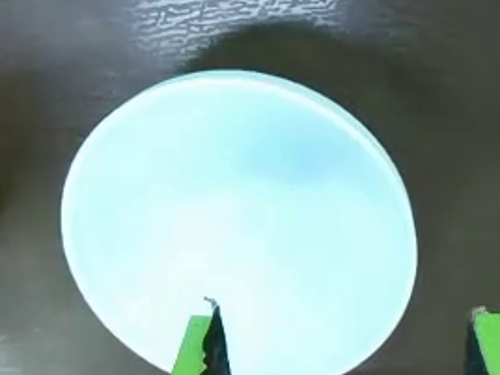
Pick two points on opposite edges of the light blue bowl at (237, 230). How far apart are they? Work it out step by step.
Real size ≈ 11.2 cm
Opposite edges: (66, 178), (413, 280)
Size in pixels = √((413 - 66)² + (280 - 178)²) = 362 px
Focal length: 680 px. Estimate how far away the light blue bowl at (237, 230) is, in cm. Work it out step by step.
Depth = focal length × real size / size in pixels = 680 × 11.2 / 362 = 21.0 cm
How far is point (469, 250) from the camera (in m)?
0.264
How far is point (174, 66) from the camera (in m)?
0.243
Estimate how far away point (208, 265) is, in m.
0.214
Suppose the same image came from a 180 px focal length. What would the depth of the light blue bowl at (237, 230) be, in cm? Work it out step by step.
Depth = focal length × real size / size in pixels = 180 × 11.2 / 362 = 5.6 cm
